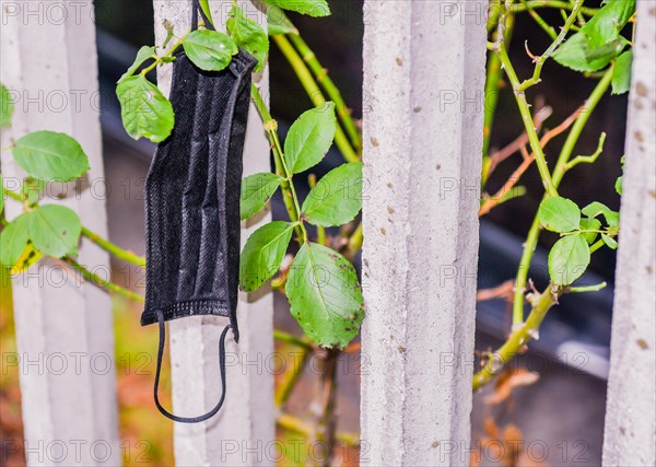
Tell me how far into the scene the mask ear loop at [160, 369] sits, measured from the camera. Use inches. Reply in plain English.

Measured from the camera, the mask ear loop at [160, 369] is 34.9 in away.

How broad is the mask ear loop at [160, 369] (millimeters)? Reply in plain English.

The width across the mask ear loop at [160, 369] works out to 45 mm.

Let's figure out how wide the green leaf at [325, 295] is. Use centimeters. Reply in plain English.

The true width of the green leaf at [325, 295] is 4.3 cm.

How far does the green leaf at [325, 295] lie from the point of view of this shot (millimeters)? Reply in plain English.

The range from the camera to the green leaf at [325, 295] is 860 mm.

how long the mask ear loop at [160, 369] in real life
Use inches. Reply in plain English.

The physical length of the mask ear loop at [160, 369] comes to roughly 2.9 in.

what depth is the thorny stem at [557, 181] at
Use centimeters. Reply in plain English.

In this image, the depth of the thorny stem at [557, 181] is roughly 93.9 cm.

